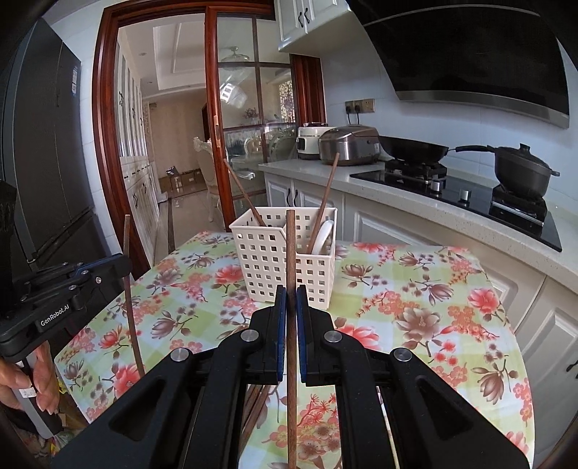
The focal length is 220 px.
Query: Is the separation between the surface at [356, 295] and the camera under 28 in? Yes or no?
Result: yes
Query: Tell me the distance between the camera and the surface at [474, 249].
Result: 16.3 in
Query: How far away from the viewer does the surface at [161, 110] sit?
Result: 168.2 in
